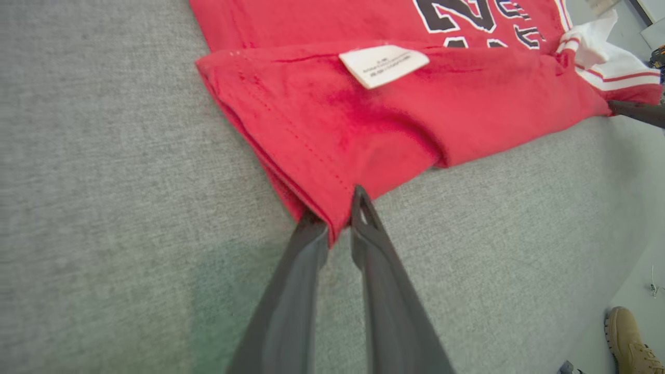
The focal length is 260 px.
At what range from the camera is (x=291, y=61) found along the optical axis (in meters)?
0.110

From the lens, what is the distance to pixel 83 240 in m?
0.077

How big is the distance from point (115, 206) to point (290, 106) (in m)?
0.072

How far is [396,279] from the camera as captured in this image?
6.4 cm

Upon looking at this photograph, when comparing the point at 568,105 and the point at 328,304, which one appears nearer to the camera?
the point at 328,304

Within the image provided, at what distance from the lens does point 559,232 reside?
0.174 metres

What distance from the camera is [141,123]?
9.1 centimetres

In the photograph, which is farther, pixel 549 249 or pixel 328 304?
pixel 549 249

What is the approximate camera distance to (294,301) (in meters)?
0.060

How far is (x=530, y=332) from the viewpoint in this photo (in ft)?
0.486

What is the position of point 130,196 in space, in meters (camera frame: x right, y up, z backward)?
(-0.069, -0.006, -0.084)

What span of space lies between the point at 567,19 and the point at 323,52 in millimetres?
332

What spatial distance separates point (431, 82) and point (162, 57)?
13.2cm

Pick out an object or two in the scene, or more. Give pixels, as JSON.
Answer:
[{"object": "tan boot", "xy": [630, 339]}]

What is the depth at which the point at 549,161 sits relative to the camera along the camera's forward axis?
0.184 m

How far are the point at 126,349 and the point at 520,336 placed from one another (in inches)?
7.62

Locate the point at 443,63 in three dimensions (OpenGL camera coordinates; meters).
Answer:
(0.064, 0.066, -0.143)

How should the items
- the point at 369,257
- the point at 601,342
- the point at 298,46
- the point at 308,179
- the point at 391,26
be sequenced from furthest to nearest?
the point at 601,342, the point at 391,26, the point at 298,46, the point at 308,179, the point at 369,257
